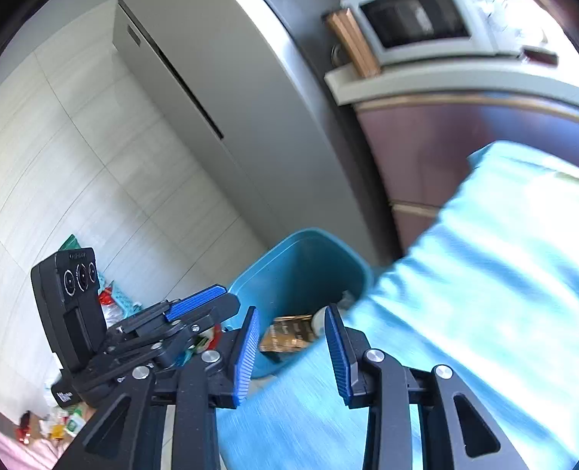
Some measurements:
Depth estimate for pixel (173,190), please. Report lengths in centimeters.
118.5 centimeters

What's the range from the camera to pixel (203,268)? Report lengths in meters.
1.372 meters

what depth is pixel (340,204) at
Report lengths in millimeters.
700 millimeters

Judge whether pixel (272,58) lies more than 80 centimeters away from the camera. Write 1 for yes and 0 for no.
0

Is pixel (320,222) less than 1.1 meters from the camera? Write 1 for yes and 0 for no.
1

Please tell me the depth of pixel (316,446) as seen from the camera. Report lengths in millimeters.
102 millimeters

